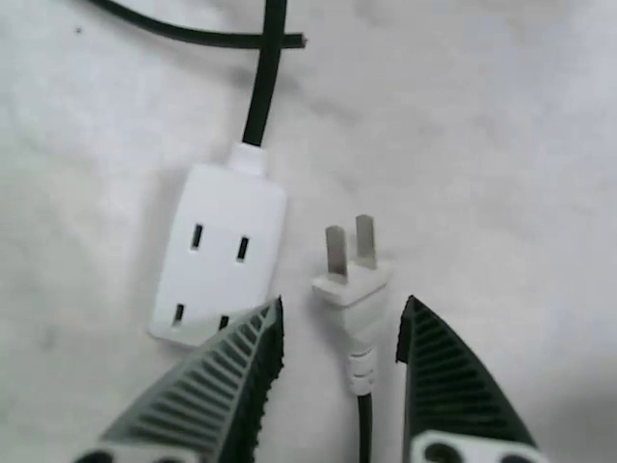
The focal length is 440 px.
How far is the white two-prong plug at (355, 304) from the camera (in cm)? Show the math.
Actual size ≈ 2.0 cm
Endpoints: (323, 301), (385, 308)
Size in pixels = √((385 - 323)² + (308 - 301)²) = 62 px
Depth = focal length × actual size / size in pixels = 440 × 2.0 / 62 = 14.2 cm
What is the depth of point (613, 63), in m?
0.12
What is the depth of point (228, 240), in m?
0.13
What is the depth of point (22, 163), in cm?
13.1
